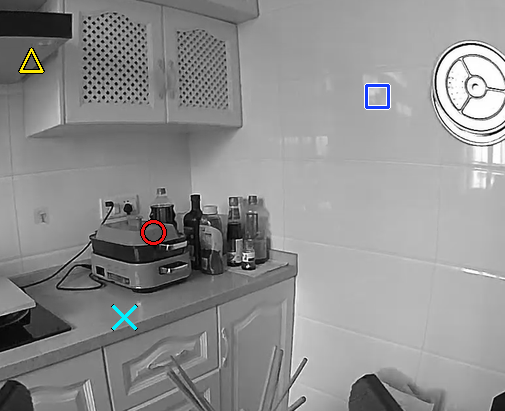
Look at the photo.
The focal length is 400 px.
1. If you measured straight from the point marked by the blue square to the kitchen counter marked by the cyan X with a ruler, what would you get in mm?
approx. 1013 millimetres
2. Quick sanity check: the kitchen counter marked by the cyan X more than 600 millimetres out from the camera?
yes
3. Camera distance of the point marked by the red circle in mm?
approx. 1192 millimetres
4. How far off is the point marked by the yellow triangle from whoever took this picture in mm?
approx. 967 millimetres
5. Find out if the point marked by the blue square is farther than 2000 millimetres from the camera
no
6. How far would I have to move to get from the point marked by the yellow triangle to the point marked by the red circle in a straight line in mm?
approx. 639 millimetres
